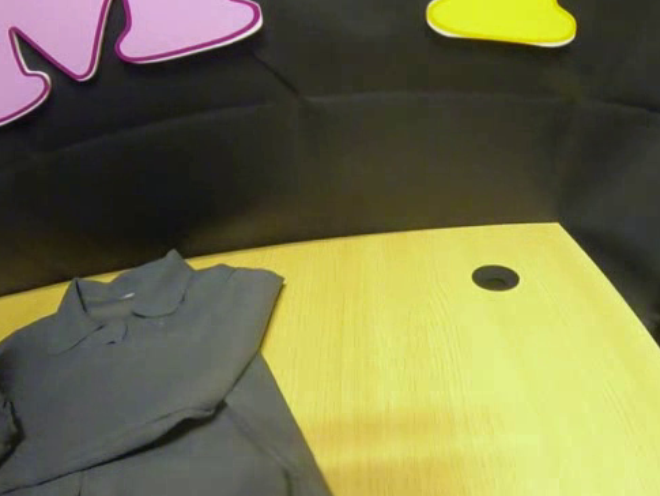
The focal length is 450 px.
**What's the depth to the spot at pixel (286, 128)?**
Approximately 0.474 m

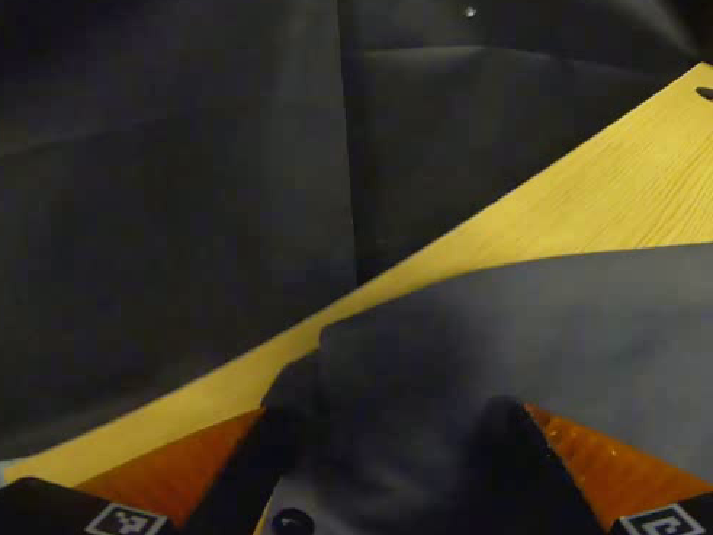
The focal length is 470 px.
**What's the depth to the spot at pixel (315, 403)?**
Approximately 0.166 m

